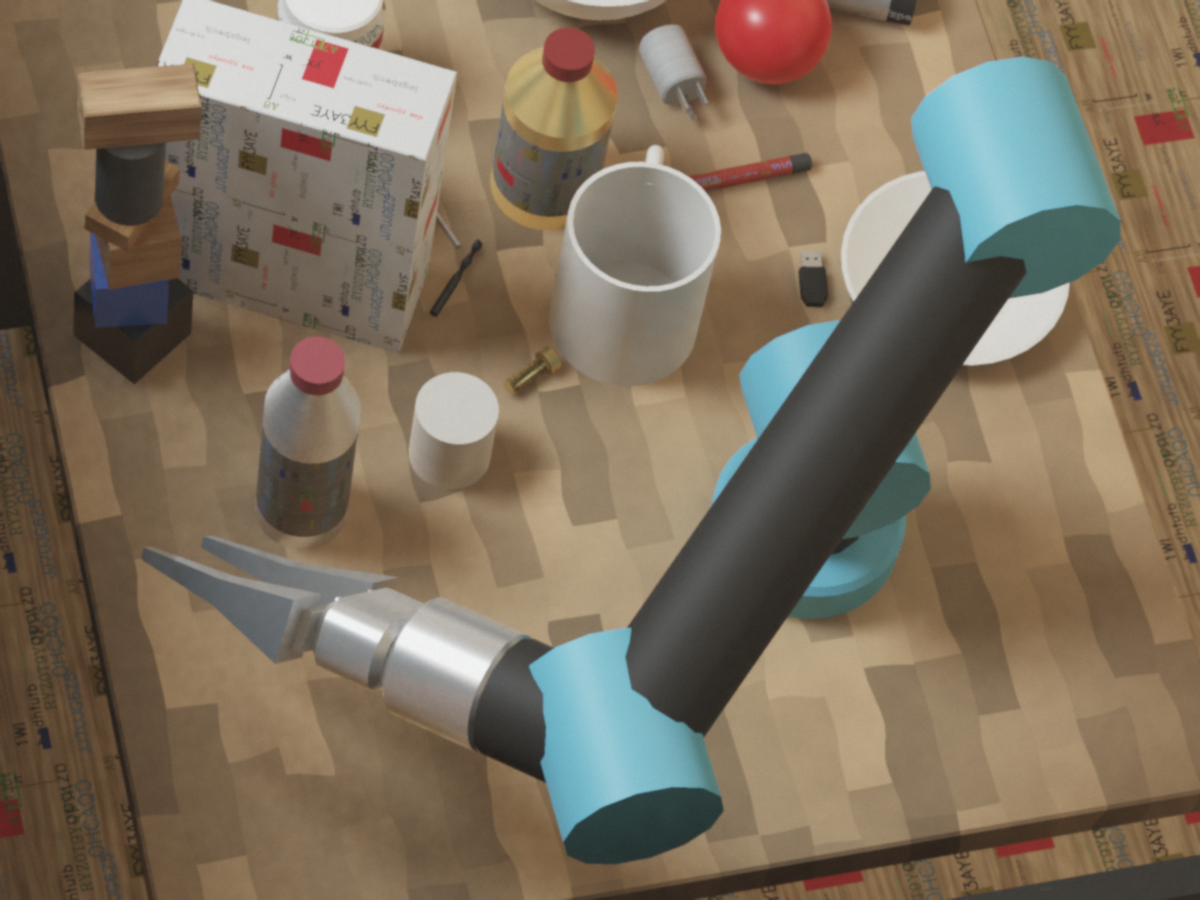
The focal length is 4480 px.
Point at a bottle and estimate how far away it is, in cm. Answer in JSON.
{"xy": [552, 129], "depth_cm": 262.8}
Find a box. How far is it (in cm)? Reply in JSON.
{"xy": [307, 173], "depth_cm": 252.4}
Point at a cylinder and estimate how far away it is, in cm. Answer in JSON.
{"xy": [130, 182], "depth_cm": 247.1}
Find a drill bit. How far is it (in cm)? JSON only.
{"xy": [454, 280], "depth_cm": 268.3}
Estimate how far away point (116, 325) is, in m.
2.589
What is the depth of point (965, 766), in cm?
256.2
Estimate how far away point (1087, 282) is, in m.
3.620
